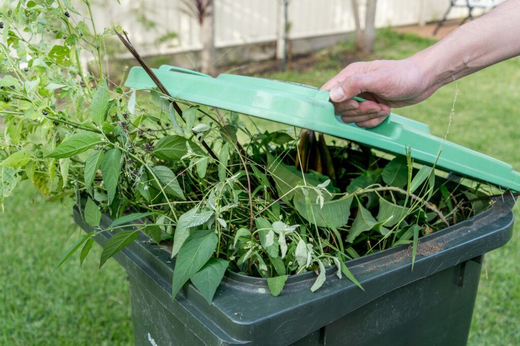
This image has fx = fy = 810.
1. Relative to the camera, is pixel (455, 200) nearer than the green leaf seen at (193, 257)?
no
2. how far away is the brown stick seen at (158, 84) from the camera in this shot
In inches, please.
48.5 in
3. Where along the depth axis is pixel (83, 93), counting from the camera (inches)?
53.4 in
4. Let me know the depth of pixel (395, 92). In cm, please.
132.7 cm
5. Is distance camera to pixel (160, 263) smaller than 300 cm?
yes
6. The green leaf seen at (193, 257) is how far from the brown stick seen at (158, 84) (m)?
0.277 m
